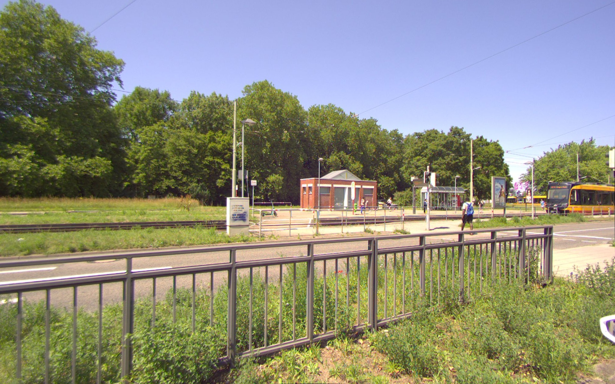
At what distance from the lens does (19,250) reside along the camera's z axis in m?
8.07

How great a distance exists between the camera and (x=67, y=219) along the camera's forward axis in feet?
52.4

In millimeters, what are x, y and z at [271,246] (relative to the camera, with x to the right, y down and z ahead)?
(-1260, 1628, 10229)

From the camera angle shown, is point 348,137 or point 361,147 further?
point 361,147

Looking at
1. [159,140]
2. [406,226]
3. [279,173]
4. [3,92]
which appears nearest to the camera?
[406,226]

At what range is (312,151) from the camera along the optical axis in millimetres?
66673

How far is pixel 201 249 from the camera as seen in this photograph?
9.63 meters

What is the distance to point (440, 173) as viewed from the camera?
6140cm

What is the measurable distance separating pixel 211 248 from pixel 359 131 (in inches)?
2476

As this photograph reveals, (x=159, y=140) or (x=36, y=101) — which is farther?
(x=159, y=140)

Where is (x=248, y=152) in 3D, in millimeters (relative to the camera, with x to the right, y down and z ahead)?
(-10388, -6867, 53304)

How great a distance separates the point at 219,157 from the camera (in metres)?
50.4

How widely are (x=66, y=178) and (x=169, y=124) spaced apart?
24925 mm

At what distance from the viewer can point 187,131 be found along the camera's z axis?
4929 cm

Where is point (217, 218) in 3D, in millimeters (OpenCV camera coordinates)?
(-5683, 1428, 19370)

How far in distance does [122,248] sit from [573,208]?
32550mm

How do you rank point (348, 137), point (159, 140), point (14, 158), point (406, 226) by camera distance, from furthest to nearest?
point (348, 137)
point (159, 140)
point (14, 158)
point (406, 226)

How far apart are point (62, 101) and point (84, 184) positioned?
33.8 ft

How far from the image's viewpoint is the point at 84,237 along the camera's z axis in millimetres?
9229

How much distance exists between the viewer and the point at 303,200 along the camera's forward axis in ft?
113

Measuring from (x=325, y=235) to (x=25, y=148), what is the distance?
36.1 meters

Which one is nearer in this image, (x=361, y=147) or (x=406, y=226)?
(x=406, y=226)

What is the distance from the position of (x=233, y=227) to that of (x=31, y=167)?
32.0 metres
